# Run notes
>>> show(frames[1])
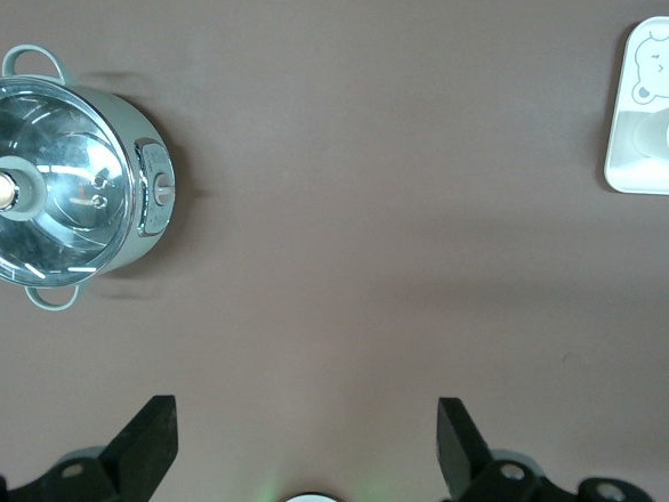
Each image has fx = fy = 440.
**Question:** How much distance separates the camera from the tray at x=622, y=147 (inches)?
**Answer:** 23.4 inches

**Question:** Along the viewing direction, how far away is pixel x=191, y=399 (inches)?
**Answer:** 27.6 inches

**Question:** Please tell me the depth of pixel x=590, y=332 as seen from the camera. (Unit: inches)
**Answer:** 25.7 inches

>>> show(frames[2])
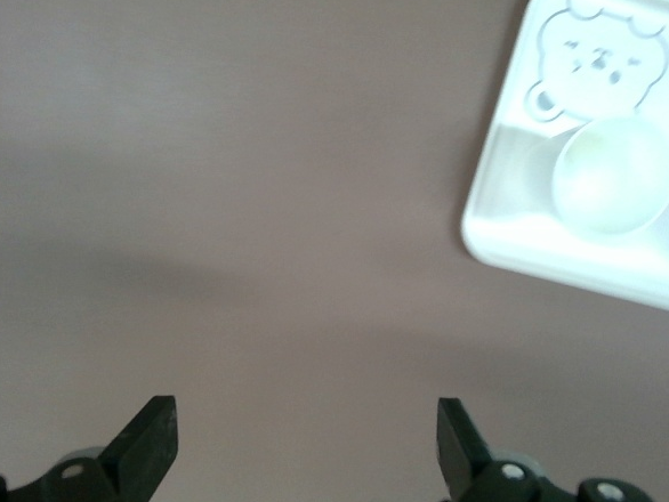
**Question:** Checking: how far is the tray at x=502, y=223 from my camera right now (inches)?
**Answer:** 13.8 inches

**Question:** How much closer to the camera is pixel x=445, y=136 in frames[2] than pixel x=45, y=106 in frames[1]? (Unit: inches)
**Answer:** 6.7 inches

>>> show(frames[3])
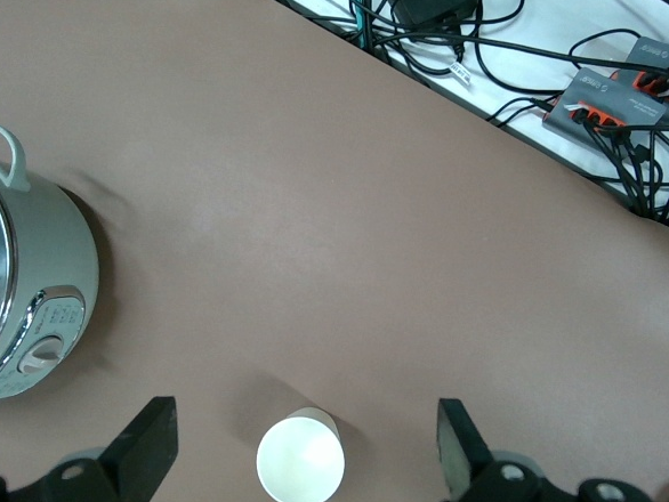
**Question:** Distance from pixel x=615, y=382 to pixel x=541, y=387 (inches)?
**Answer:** 3.0 inches

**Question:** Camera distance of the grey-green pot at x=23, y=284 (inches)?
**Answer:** 14.5 inches

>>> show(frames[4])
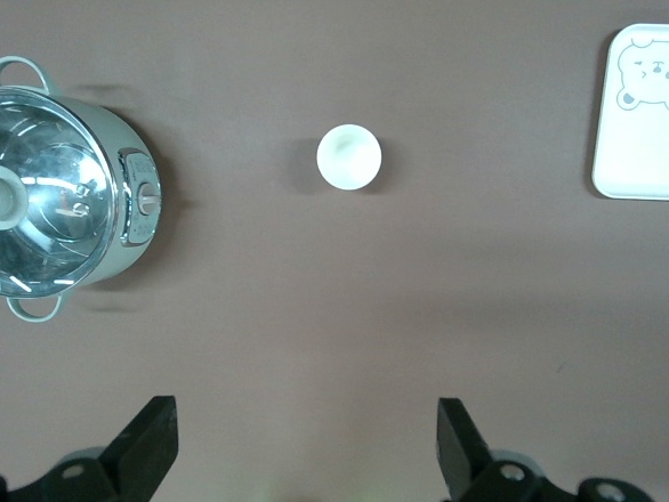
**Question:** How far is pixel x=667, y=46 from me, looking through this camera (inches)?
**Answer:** 22.5 inches

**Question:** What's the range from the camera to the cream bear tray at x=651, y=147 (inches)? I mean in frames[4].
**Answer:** 23.2 inches

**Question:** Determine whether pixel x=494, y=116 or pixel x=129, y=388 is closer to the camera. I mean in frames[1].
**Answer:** pixel x=494, y=116

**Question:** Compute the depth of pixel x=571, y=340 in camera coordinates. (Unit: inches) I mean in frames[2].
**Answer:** 14.9 inches

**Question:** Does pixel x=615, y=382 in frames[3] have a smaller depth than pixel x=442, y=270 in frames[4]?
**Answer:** yes

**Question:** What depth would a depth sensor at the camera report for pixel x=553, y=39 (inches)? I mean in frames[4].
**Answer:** 22.8 inches

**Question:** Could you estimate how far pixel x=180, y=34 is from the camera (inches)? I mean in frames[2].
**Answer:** 13.0 inches

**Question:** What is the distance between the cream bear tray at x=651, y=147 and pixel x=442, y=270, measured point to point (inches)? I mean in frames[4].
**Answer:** 12.6 inches

